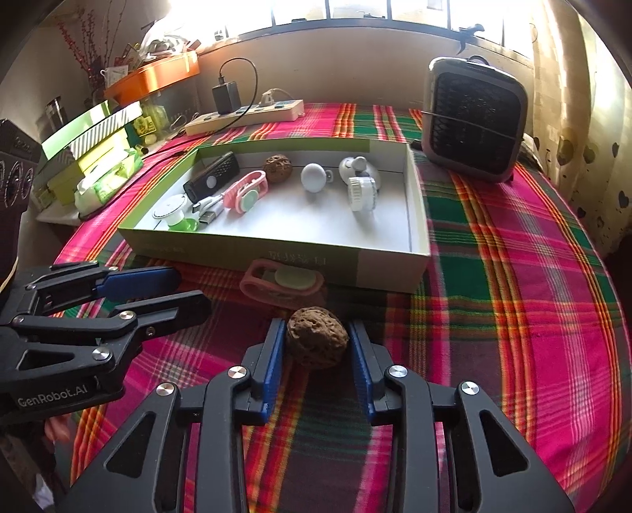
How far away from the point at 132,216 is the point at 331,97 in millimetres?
513

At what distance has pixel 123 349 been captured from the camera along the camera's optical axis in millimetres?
64

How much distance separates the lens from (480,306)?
0.414 ft

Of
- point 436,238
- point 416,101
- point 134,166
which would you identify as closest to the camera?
point 436,238

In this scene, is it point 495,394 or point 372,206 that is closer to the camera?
point 495,394

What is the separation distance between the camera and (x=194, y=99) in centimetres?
49.9

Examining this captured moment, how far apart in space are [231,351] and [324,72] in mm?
590

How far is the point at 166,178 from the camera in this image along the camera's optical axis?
207mm

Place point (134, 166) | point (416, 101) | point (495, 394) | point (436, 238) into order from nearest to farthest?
1. point (495, 394)
2. point (436, 238)
3. point (134, 166)
4. point (416, 101)

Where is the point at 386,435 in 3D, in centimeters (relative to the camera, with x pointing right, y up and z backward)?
(3.4, -8.1, -9.0)

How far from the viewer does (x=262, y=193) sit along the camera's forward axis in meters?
0.213

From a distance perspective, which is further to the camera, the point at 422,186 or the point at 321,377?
the point at 422,186

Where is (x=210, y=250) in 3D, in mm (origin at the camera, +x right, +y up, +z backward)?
(-67, 9, -148)

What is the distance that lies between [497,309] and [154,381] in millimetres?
220

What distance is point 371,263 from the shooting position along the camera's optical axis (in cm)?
12.3

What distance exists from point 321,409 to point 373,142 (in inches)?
8.52

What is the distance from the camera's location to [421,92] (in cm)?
41.1

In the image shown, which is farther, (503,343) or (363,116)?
(363,116)

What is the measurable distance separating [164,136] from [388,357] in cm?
65.2

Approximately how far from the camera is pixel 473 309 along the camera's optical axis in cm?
12.5

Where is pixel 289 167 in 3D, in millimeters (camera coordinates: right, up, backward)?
(-23, 92, -216)

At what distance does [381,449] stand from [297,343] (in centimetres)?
6.7

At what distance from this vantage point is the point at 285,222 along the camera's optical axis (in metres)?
0.188
